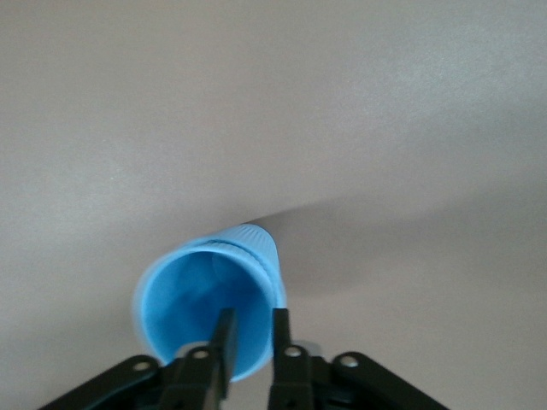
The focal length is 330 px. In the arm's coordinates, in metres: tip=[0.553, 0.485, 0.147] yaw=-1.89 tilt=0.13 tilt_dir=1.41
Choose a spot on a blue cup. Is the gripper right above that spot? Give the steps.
Blue cup: pixel (191, 304)
Going straight down, the gripper lands at: (279, 256)
Error right in the image ≈ -0.052 m
Error up in the image ≈ -0.013 m
Image right, in the arm's axes = (cos(yaw), sin(yaw)) = (cos(-1.89), sin(-1.89)) = (-0.314, -0.949)
Image up, in the arm's axes = (-sin(yaw), cos(yaw)) = (0.949, -0.314)
Move = error right × image right + error up × image up = -0.052 × (-0.314, -0.949) + (-0.013) × (0.949, -0.314) = (0.004, 0.053) m
Target = tip + move = (0.553, 0.485) + (0.004, 0.053) = (0.557, 0.538) m
Distance to move = √(0.004² + 0.053²) = 0.053 m
Lined up (within 0.02 m)? 0.053 ≥ 0.02, so no
